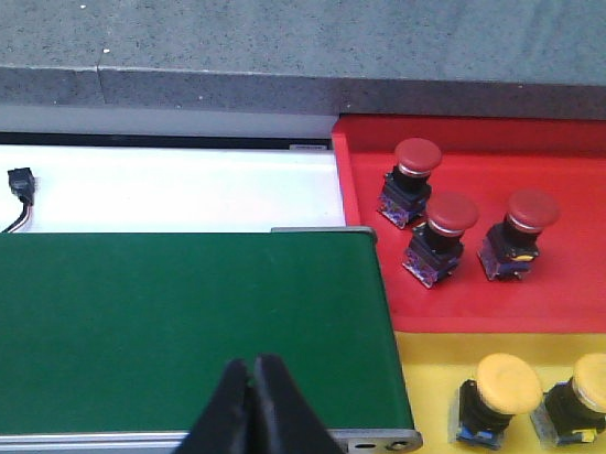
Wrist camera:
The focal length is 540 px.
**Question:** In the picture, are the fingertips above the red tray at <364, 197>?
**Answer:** No.

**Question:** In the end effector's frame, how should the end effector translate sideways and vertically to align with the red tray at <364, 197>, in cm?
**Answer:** In the gripper's frame, pointing the fingers straight at the red tray at <364, 197> calls for a shift of 10.2 cm to the right and 6.2 cm down.

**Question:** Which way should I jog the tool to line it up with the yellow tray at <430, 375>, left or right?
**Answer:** It's right for the yellow tray at <430, 375>.

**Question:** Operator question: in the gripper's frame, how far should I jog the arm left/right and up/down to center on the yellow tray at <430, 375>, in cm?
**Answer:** Go 12.8 cm to the right and 15.6 cm down.

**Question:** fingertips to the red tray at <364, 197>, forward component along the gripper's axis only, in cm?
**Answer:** Approx. 40.5 cm.

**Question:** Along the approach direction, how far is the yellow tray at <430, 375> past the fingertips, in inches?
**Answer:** Around 9.8 in to go.

